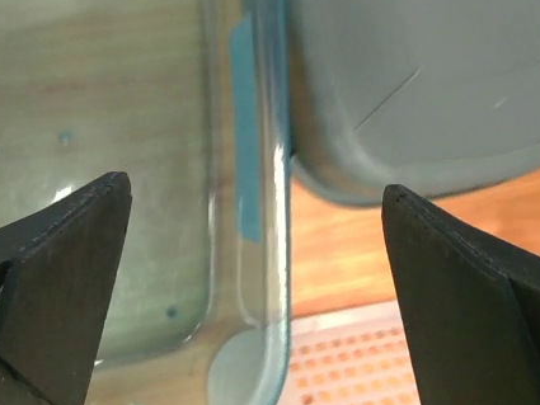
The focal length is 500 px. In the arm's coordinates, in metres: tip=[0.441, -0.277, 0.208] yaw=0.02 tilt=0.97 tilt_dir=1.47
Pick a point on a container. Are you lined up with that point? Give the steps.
Container: pixel (61, 23)
Where the gripper would land if it went straight down: (210, 181)
Offset right in the picture ≈ -0.098 m
Offset up in the picture ≈ 0.098 m
Picture right, in the arm's axes = (cos(yaw), sin(yaw)) = (cos(0.02), sin(0.02)) = (1.000, 0.020)
Picture up, in the arm's axes = (-sin(yaw), cos(yaw)) = (-0.020, 1.000)
Move = offset right * picture right + offset up * picture up = -0.098 * (1.000, 0.020) + 0.098 * (-0.020, 1.000) = (-0.100, 0.096) m
Target = tip + move = (0.441, -0.277) + (-0.100, 0.096) = (0.341, -0.181) m
Distance to move = sqrt((-0.100)^2 + 0.096^2) = 0.139 m
Lined up (within 0.02 m)? 0.139 >= 0.02, so no
